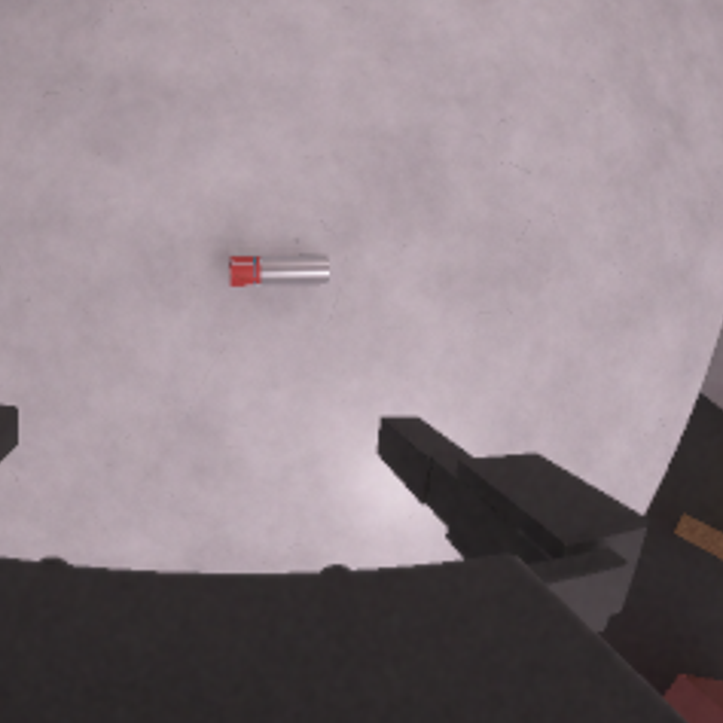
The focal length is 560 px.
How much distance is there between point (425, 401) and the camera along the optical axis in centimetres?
44.4

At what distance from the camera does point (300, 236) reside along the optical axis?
0.40m

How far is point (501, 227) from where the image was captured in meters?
0.44

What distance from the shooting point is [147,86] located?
36.1 cm

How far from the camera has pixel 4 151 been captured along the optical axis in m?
0.34

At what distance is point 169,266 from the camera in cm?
38.3

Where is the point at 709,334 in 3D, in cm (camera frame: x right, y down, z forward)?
(36.7, -1.5, 51.8)

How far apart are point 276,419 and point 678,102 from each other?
0.50 metres

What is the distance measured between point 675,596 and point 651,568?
191 millimetres

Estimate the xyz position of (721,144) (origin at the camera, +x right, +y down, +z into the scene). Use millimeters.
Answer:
(406, -208, 503)

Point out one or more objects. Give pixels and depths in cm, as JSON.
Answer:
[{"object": "battery", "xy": [279, 269], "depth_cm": 38.2}]

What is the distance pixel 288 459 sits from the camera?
423 millimetres

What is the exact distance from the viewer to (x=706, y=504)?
1393 millimetres
